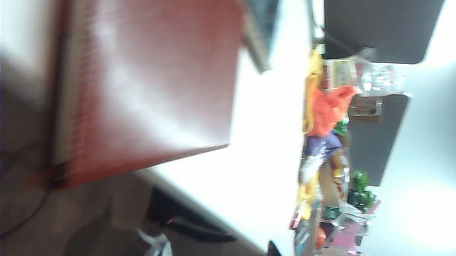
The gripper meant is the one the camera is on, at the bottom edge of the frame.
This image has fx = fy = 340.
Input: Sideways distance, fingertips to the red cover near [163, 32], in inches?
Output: left by 1.8 inches
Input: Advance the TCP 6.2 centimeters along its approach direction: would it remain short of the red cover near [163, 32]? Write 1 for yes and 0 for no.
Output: 1
